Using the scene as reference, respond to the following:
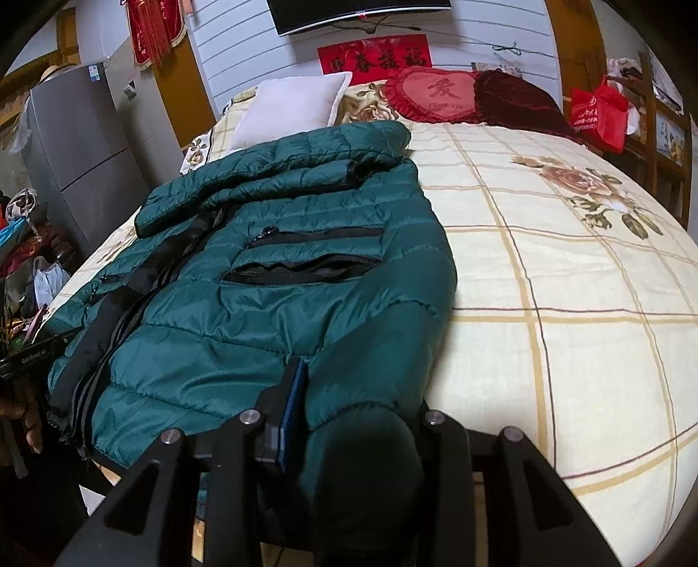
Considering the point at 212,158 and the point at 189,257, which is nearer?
the point at 189,257

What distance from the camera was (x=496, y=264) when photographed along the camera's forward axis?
0.540 ft

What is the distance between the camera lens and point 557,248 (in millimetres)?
161

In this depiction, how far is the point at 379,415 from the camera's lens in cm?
7.3

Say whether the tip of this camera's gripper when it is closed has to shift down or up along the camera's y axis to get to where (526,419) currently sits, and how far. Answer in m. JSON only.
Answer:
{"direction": "down", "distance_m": 0.019}

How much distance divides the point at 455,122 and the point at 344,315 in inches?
40.01

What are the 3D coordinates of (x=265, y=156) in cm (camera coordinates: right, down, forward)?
(-9.5, -18.5, 30.4)

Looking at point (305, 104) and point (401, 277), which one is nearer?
point (401, 277)

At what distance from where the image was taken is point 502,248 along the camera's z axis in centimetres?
17.5

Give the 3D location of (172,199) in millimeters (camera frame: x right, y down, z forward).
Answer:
(-236, -140, 307)

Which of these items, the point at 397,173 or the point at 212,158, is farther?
the point at 212,158

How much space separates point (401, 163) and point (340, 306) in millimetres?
238

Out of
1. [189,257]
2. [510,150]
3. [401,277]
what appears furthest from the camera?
[510,150]

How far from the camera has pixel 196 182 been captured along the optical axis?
302mm

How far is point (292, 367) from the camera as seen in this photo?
0.10 metres

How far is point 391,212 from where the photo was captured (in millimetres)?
203

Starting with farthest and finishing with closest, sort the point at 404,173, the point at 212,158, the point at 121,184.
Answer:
the point at 121,184
the point at 212,158
the point at 404,173

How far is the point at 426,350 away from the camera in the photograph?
0.10 m

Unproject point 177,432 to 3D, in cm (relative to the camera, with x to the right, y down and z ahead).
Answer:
(-5.0, 4.2, 6.4)

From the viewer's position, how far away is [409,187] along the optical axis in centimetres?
23.3

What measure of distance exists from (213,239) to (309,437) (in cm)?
22.0

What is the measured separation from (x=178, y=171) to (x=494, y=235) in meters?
1.83

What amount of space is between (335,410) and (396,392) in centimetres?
2.1

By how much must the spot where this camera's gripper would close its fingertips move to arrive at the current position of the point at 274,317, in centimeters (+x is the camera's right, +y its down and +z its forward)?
(-3.6, -2.6, 1.2)

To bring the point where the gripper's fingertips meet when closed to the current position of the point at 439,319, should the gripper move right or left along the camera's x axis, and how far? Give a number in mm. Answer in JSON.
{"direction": "right", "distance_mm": 44}

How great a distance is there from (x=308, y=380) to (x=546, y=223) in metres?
0.25

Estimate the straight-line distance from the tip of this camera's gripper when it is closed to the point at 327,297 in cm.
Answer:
4.0
